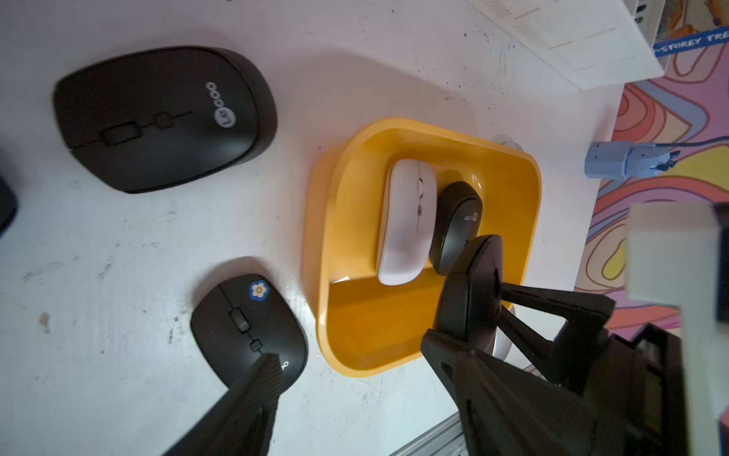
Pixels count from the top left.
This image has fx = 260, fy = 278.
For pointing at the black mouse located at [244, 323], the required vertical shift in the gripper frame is down.
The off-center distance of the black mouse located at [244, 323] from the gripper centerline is 8cm left.
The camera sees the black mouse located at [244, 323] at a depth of 17cm.
